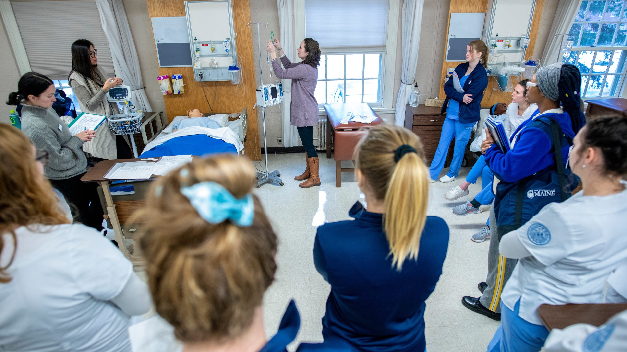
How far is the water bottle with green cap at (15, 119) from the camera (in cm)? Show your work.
Edges: (13, 109), (18, 128)
True span ≈ 14.4 cm
Span in pixels = √((18 − 13)² + (128 − 109)²) = 20 px
Focal length ≈ 340 px
Distance = focal length × true span / span in pixels = 340 × 14.4 / 20 = 244.8 cm
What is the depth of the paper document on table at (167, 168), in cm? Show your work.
Edges: (155, 163), (179, 166)
True span ≈ 17.4 cm
Span in pixels = √((179 − 155)² + (166 − 163)²) = 24 px
Distance = focal length × true span / span in pixels = 340 × 17.4 / 24 = 246.5 cm
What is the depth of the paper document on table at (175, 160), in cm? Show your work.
Edges: (159, 161), (192, 159)
True span ≈ 25.1 cm
Span in pixels = √((192 − 159)² + (161 − 159)²) = 33 px
Distance = focal length × true span / span in pixels = 340 × 25.1 / 33 = 258.6 cm
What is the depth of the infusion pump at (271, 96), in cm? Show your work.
Edges: (256, 94), (283, 94)
True span ≈ 28.3 cm
Span in pixels = 283 − 256 = 27 px
Distance = focal length × true span / span in pixels = 340 × 28.3 / 27 = 356.4 cm
